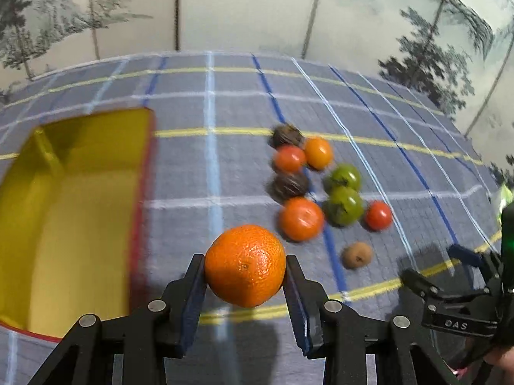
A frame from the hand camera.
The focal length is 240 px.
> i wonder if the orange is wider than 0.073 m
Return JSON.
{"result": false}
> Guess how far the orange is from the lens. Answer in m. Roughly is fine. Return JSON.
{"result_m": 0.10}
